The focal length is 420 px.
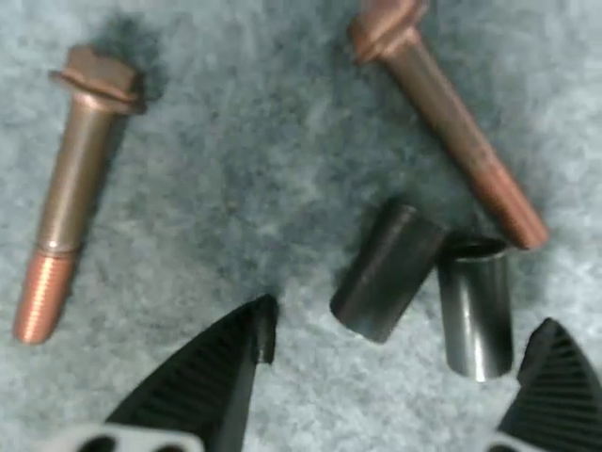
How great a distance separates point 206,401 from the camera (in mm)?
85

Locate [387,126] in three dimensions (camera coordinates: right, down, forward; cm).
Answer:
(2.0, -2.7, 11.6)

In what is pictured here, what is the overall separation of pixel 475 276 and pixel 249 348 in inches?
2.46

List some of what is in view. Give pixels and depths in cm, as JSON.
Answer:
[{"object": "bolts", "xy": [77, 179], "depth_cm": 10.4}]

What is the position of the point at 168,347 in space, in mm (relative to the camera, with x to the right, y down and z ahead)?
(-43, 36, 128)

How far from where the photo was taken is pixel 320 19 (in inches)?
4.27

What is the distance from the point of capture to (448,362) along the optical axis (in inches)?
5.07

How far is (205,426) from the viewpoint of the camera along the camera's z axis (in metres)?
0.080

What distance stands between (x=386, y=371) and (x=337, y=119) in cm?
8.0

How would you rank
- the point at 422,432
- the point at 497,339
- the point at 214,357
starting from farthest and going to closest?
the point at 422,432 → the point at 497,339 → the point at 214,357

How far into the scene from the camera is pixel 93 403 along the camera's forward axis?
0.130 m

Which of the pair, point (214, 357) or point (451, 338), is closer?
point (214, 357)

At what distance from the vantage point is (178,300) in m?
0.124

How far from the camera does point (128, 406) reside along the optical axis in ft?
0.266

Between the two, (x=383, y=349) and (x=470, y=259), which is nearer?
(x=470, y=259)

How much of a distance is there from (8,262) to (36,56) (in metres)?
0.056

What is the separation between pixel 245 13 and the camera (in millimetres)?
107
